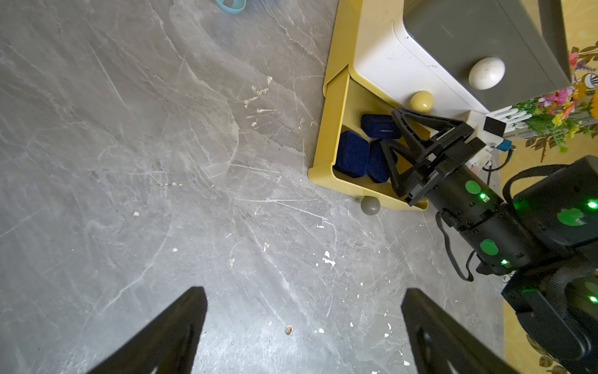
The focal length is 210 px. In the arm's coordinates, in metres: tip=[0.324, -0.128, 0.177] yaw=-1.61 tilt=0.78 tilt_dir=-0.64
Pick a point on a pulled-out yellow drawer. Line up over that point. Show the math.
Pulled-out yellow drawer: at (324, 135)
Spot straight below the gripper: (229, 248)
Gap right in the image ≈ 0.120 m
Gap up in the image ≈ 0.141 m
Image right, in the arm's axes = (cos(yaw), sin(yaw)) = (cos(-1.61), sin(-1.61)) = (-0.039, -0.999)
Image up, in the arm's axes = (-sin(yaw), cos(yaw)) = (0.999, -0.039)
Move = gap right × image right + gap up × image up = 0.120 × (-0.039, -0.999) + 0.141 × (0.999, -0.039) = (0.136, -0.125) m
New position = tip + move = (0.324, -0.128) + (0.136, -0.125) = (0.460, -0.253) m
Length of the move = √(0.136² + (-0.125)²) = 0.185 m
Lined up to begin with (within 0.02 m)? 0.185 ≥ 0.02, so no
